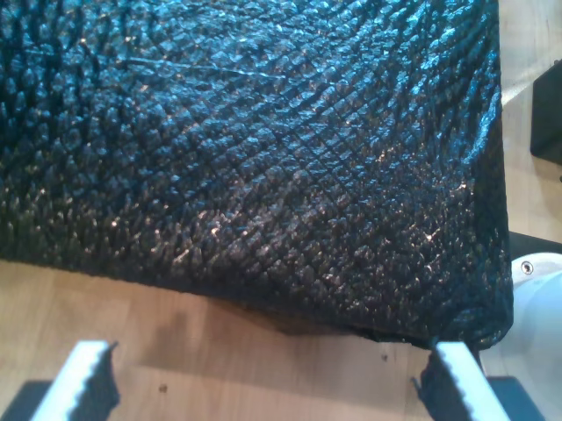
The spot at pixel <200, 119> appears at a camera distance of 9.6 in.
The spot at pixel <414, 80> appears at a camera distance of 11.2 in.
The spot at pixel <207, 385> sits 11.8 in from the camera.
